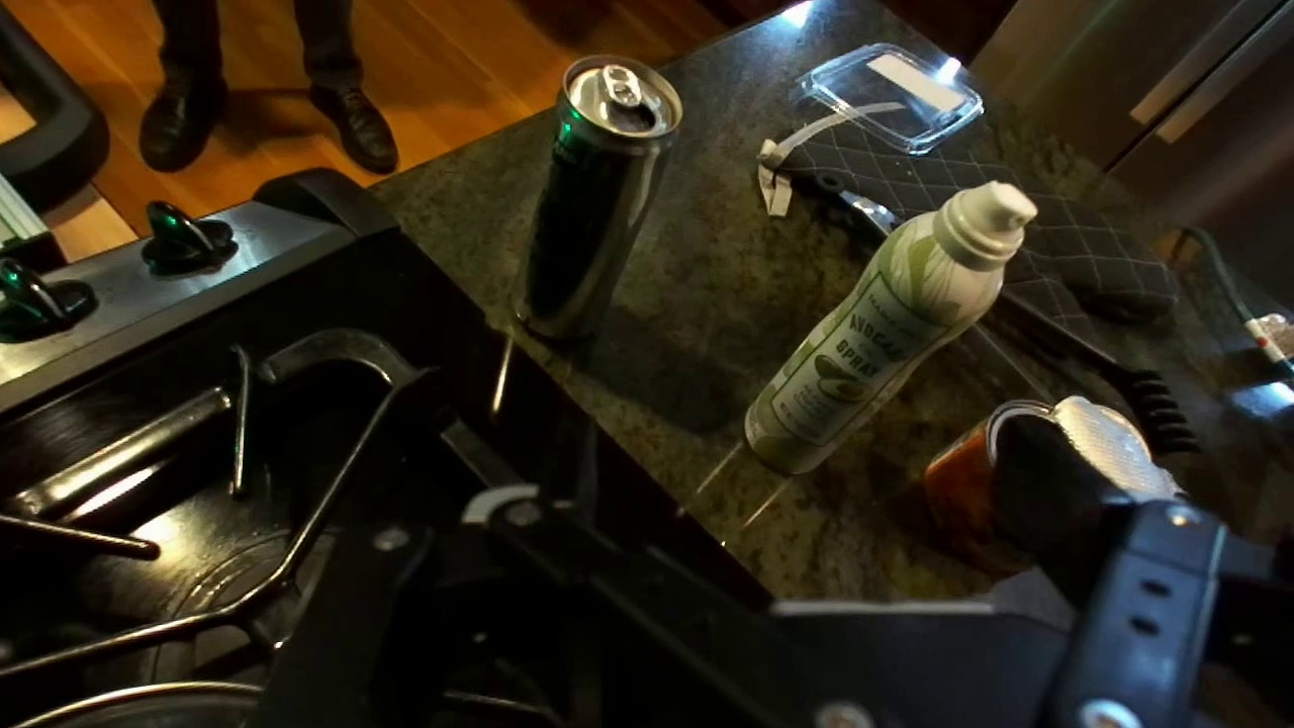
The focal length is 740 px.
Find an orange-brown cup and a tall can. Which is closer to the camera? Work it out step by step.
Orange-brown cup: at (960, 475), depth ~ 44.0 cm
Tall can: at (597, 201), depth ~ 34.4 cm
Compare the depths: 34.4 < 44.0
Closer: tall can
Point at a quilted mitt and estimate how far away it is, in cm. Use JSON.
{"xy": [1060, 234], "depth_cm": 62.4}
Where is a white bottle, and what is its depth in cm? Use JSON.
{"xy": [860, 354], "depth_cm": 34.8}
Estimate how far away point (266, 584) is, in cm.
27.1
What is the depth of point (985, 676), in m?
0.085
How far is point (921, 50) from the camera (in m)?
0.776
